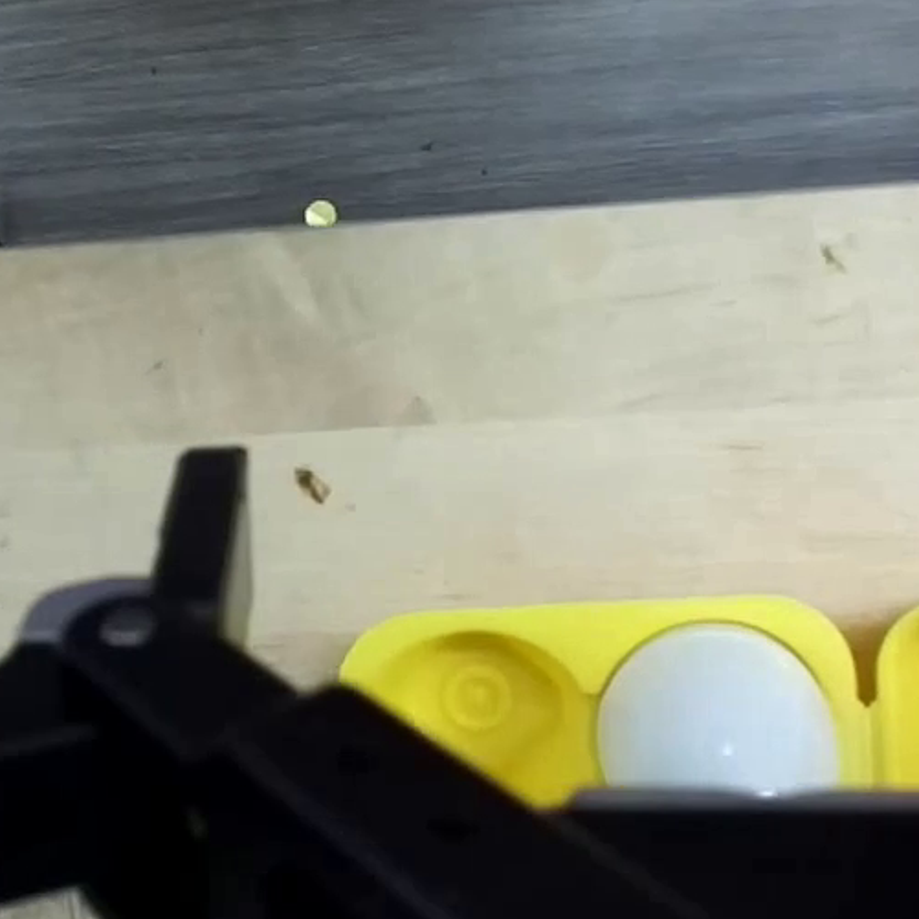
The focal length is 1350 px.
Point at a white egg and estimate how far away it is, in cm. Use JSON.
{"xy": [718, 723], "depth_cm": 24.8}
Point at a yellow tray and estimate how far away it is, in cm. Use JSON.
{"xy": [490, 674], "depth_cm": 29.6}
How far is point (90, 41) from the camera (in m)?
1.226
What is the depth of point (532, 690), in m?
0.295
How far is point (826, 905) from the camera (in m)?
0.087
